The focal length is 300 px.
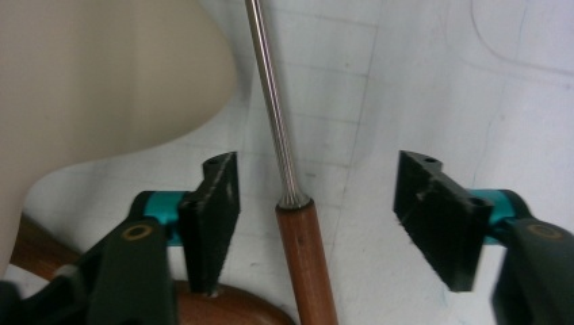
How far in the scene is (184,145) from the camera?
128 millimetres

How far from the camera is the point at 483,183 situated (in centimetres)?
13.8

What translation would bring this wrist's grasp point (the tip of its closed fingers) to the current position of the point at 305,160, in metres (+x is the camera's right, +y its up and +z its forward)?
(-0.001, 0.007, 0.019)

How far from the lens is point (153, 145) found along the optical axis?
90 millimetres

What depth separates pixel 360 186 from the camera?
136 millimetres

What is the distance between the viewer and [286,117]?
0.13 m

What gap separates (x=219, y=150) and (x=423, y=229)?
8.5 centimetres

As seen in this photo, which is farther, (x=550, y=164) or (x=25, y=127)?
(x=550, y=164)

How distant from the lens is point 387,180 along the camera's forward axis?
0.14 m

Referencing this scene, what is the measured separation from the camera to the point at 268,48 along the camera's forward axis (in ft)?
0.39

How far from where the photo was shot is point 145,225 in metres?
0.07

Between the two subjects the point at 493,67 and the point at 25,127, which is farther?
the point at 493,67

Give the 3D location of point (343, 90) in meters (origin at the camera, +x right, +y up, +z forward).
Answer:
(0.023, 0.030, 0.124)

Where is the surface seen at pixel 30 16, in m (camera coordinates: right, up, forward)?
(-0.059, 0.033, 0.067)

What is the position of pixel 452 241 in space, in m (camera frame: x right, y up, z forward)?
(0.040, -0.019, 0.070)

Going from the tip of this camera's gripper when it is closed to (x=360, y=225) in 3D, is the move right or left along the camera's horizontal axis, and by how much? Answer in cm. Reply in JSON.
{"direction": "right", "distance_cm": 2.6}

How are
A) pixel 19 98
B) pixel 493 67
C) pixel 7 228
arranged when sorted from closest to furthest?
pixel 19 98 → pixel 7 228 → pixel 493 67

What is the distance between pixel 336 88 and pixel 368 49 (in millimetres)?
20

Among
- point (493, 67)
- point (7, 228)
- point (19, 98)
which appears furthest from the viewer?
point (493, 67)

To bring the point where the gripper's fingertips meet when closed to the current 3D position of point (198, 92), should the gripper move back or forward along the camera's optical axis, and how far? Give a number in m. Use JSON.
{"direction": "back", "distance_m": 0.022}

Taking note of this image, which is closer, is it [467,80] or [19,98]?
[19,98]

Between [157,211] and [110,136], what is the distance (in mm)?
27

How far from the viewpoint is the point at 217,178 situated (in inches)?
3.13

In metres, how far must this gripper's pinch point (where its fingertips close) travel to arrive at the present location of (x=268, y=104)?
0.04

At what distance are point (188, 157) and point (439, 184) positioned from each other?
99mm

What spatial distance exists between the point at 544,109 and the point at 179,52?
15.2 centimetres

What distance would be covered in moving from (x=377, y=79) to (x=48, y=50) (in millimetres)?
109
